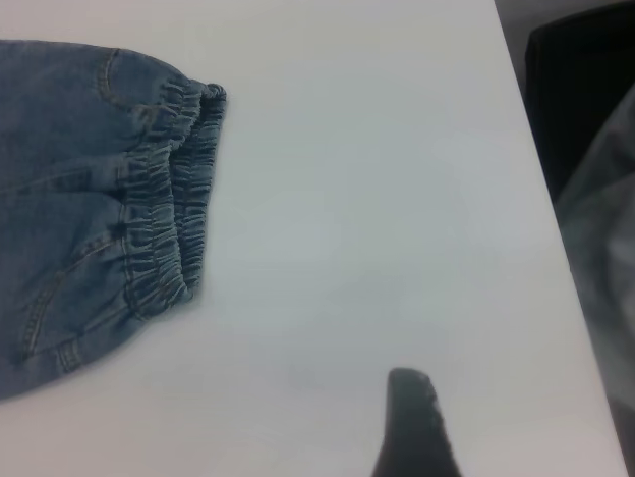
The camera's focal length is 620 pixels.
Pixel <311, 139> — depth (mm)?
Somewhere near 532 mm.

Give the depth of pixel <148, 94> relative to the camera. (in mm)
Roughly 552 mm.

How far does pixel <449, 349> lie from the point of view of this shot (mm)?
About 425 mm from the camera.

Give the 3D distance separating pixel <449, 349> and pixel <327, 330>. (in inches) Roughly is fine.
About 3 in.

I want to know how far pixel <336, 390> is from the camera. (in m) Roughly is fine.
0.42 m from the camera.

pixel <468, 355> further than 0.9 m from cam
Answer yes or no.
No.

